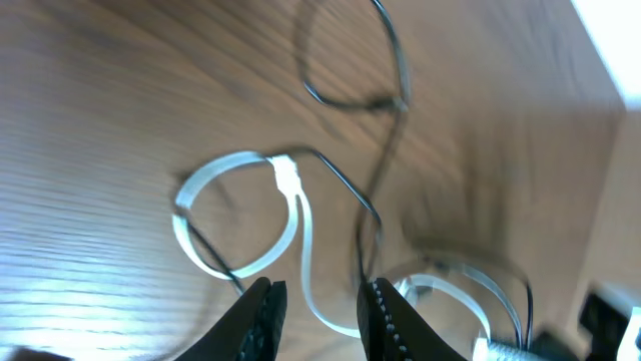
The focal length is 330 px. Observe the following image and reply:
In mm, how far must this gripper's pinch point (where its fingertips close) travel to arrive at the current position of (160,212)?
151

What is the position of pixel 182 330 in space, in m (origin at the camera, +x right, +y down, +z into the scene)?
(-0.098, 0.105, 0.226)

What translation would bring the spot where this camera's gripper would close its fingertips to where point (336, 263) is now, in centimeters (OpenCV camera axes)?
(1.3, 4.3, 20.8)

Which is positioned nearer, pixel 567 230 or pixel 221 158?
pixel 221 158

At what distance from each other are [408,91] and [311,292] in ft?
0.702

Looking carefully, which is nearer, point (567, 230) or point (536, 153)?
point (536, 153)

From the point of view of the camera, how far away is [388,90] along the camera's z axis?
0.308 meters

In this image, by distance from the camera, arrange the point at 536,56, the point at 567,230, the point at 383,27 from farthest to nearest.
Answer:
the point at 567,230, the point at 536,56, the point at 383,27

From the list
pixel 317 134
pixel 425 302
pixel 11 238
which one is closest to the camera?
pixel 11 238

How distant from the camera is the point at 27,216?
0.167 m

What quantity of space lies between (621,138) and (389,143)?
2.579 ft

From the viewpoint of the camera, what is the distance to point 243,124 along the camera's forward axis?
9.02 inches

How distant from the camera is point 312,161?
27.0 cm

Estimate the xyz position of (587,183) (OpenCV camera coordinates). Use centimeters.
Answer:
(59.5, 0.5, 72.4)

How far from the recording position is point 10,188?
0.162 m

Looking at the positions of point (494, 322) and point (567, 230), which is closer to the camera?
point (494, 322)

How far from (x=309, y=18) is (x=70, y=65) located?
0.520ft

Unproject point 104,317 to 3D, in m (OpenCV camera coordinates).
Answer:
(-0.133, 0.083, 0.195)

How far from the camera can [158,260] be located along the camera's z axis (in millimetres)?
209

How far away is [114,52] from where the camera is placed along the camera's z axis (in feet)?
0.586

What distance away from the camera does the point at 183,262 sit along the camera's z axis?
0.719 feet

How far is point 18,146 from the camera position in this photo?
6.35 inches

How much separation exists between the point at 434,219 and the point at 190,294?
0.278 meters

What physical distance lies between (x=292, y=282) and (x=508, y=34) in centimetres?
41.1

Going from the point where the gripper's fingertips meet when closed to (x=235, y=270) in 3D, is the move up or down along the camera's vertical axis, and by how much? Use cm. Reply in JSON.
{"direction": "down", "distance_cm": 3.3}

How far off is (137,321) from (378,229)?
21.8cm

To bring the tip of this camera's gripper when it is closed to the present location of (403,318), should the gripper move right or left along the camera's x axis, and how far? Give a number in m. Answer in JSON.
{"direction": "right", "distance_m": 0.018}
